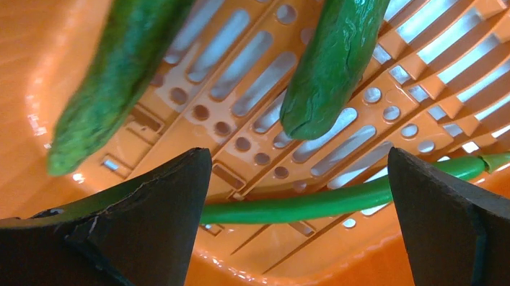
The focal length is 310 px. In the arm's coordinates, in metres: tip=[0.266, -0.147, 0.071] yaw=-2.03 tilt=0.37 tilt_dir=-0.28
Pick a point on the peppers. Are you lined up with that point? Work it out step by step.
Peppers: at (309, 206)
Where the gripper would land: (300, 121)
Error right in the image ≈ 0.006 m
Error up in the image ≈ -0.056 m
Image right, in the arm's axes = (cos(yaw), sin(yaw)) = (cos(-2.03), sin(-2.03)) = (-0.443, -0.896)
Image up, in the arm's axes = (-sin(yaw), cos(yaw)) = (0.896, -0.443)
Move = error right × image right + error up × image up = 0.006 × (-0.443, -0.896) + (-0.056) × (0.896, -0.443) = (-0.053, 0.019) m
Goal = tip + move = (0.266, -0.147) + (-0.053, 0.019) = (0.213, -0.128) m
Distance to move = √((-0.053)² + 0.019²) = 0.056 m
Lined up (within 0.02 m)? 0.056 ≥ 0.02, so no
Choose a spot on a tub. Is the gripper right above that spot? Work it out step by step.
Tub: at (34, 48)
Where the gripper would land: (300, 121)
Error right in the image ≈ -0.142 m
Error up in the image ≈ 0.040 m
Image right, in the arm's axes = (cos(yaw), sin(yaw)) = (cos(-2.03), sin(-2.03)) = (-0.443, -0.896)
Image up, in the arm's axes = (-sin(yaw), cos(yaw)) = (0.896, -0.443)
Move = error right × image right + error up × image up = -0.142 × (-0.443, -0.896) + 0.040 × (0.896, -0.443) = (0.099, 0.110) m
Goal = tip + move = (0.266, -0.147) + (0.099, 0.110) = (0.365, -0.037) m
Distance to move = √(0.099² + 0.110²) = 0.148 m
Lined up (within 0.02 m)? 0.148 ≥ 0.02, so no
